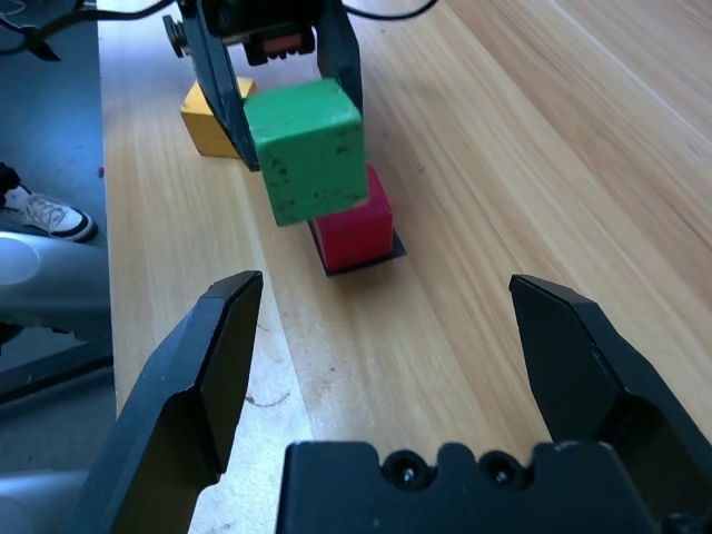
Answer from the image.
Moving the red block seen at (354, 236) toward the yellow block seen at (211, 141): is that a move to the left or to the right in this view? left
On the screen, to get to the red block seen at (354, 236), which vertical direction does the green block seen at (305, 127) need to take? down
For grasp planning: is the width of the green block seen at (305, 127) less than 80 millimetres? yes
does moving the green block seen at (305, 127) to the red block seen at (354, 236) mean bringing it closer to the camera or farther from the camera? farther
